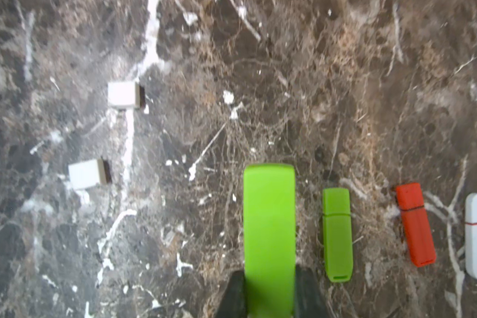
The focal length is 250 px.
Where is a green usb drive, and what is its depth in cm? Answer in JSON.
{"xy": [335, 196], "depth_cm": 17.8}
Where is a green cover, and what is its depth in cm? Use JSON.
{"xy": [269, 180], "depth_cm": 8.9}
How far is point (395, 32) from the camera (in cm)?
20.8
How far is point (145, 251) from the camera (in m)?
0.17
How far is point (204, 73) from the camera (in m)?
0.18
